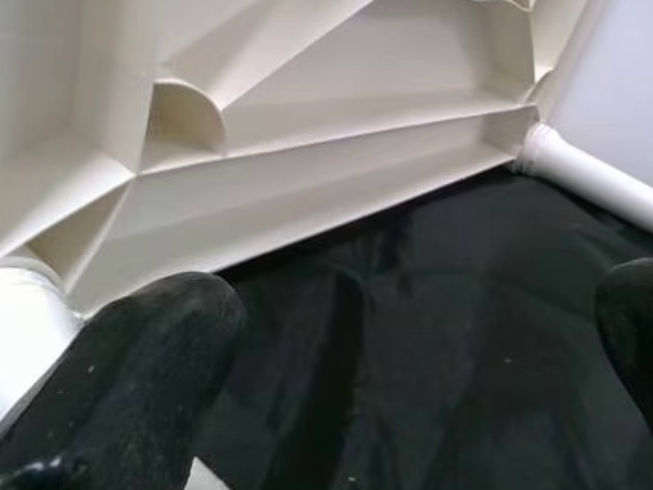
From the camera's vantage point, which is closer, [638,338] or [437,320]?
[638,338]

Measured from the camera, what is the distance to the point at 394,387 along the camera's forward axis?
0.253 metres

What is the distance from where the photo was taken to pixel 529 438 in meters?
0.245

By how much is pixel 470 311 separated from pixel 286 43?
178 mm

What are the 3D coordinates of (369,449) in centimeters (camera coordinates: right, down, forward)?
(1.5, 7.1, 21.9)

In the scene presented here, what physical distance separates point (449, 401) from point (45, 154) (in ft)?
0.572

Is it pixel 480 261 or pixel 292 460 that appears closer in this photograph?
pixel 292 460

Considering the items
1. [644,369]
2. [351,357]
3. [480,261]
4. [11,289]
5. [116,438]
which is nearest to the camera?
[116,438]

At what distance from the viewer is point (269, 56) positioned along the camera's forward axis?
0.219 m

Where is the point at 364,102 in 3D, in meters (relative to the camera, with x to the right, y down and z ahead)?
(0.020, -0.075, 0.323)

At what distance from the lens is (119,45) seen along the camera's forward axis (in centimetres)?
17.7

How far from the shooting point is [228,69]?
0.213 m

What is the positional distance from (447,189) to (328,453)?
1.028ft

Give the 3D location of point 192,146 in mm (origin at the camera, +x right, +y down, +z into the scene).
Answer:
(-45, -33, 214)

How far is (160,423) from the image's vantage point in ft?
0.240

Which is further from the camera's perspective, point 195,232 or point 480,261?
point 480,261

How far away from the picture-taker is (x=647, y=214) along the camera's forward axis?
48.9cm

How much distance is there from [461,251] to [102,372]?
347 millimetres

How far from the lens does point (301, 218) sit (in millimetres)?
325

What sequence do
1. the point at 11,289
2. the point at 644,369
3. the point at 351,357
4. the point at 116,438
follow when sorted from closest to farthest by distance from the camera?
the point at 116,438
the point at 644,369
the point at 11,289
the point at 351,357

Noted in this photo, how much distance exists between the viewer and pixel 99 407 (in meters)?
0.064

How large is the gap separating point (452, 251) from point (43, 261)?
26.0 centimetres
